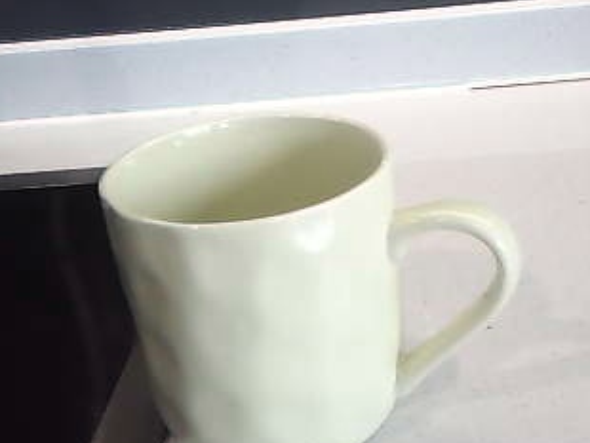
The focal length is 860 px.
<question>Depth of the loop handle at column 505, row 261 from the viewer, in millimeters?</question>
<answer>Looks like 255 millimeters.</answer>
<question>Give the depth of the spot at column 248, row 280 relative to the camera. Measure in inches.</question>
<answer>Roughly 9 inches from the viewpoint.</answer>
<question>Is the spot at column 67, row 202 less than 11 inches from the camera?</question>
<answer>No</answer>
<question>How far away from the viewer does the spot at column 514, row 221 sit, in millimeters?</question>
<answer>403 millimeters from the camera.</answer>
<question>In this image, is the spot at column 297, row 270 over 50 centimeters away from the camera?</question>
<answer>No</answer>
